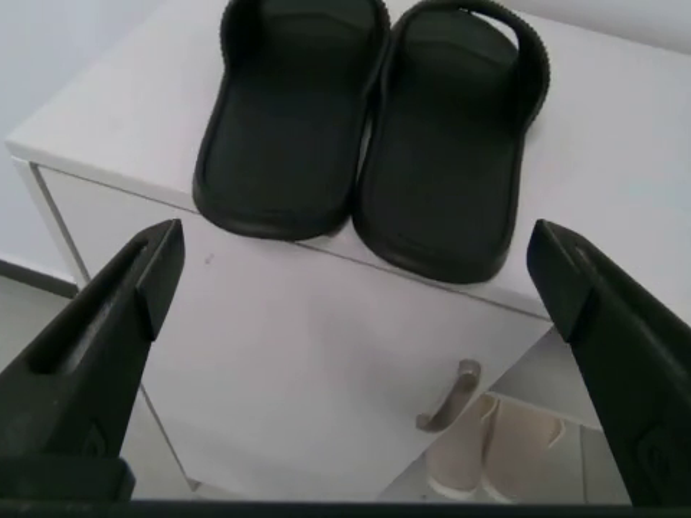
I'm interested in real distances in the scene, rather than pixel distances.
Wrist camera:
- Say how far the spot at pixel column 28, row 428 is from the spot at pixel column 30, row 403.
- 0.5 cm.
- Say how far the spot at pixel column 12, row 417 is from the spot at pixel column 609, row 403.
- 10.4 cm.
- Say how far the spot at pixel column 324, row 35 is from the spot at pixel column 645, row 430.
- 30.4 cm.
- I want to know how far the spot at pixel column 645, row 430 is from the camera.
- 8.3 cm.
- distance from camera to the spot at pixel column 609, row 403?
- 9.5 cm.
